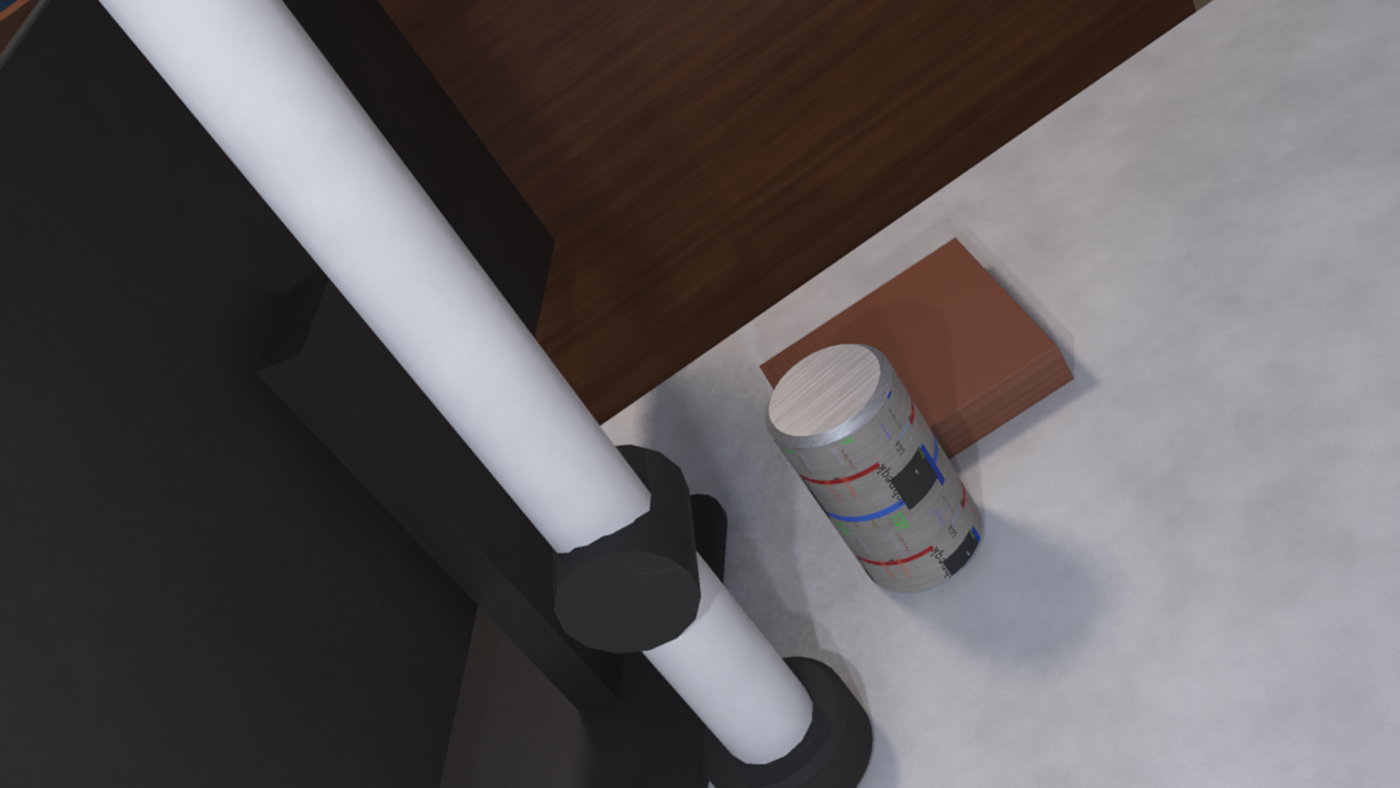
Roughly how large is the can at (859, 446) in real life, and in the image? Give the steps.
Actual span ≈ 13.2 cm
Edge pixels: (805, 358), (942, 582)
Span in the image = √((942 − 805)² + (582 − 358)²) = 263 px
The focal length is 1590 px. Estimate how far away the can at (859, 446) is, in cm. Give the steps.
Depth = focal length × actual span ÷ span in the image = 1590 × 13.2 ÷ 263 = 79.8 cm
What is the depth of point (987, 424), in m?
0.849
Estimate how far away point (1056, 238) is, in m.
0.938
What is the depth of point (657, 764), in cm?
79.5
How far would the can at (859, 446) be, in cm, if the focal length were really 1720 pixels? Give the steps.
Depth = focal length × actual span ÷ span in the image = 1720 × 13.2 ÷ 263 = 86.3 cm
